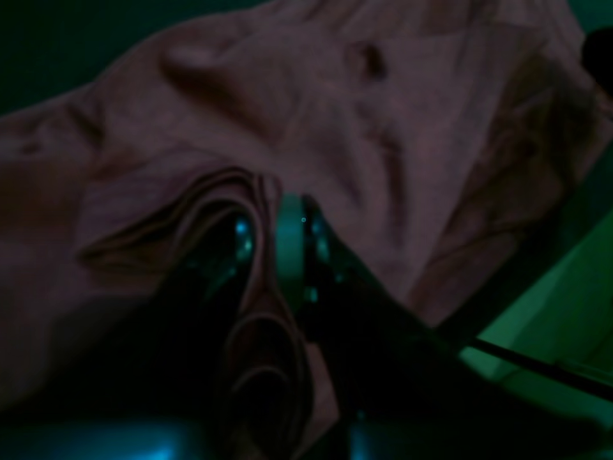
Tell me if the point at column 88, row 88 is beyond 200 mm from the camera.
No.

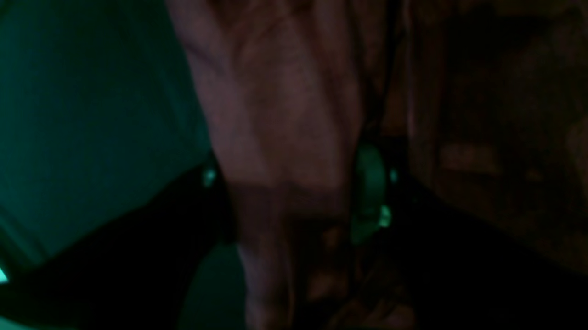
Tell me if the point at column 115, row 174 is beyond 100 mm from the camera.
Yes.

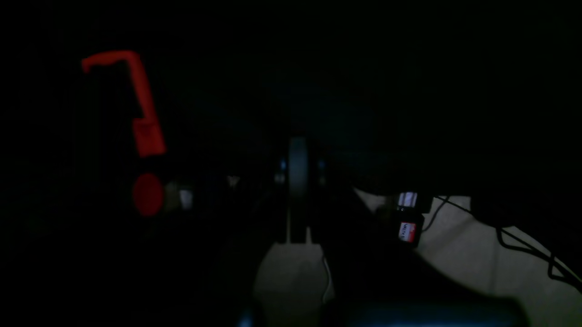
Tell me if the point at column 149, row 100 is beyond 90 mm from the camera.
Yes.

